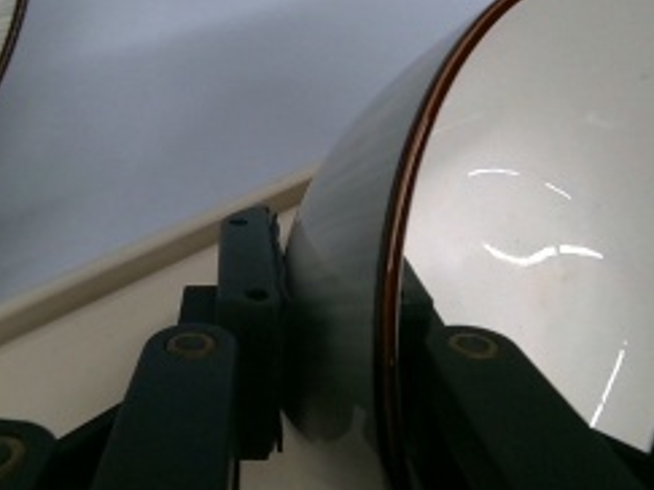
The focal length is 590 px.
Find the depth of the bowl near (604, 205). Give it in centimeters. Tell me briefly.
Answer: Somewhere near 15.0 centimetres.
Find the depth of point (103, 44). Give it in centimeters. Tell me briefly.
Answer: Somewhere near 12.6 centimetres.
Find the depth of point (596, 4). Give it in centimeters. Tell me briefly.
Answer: Somewhere near 10.7 centimetres.
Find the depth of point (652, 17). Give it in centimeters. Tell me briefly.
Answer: Somewhere near 11.3 centimetres.
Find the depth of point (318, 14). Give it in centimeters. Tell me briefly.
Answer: Somewhere near 15.8 centimetres.
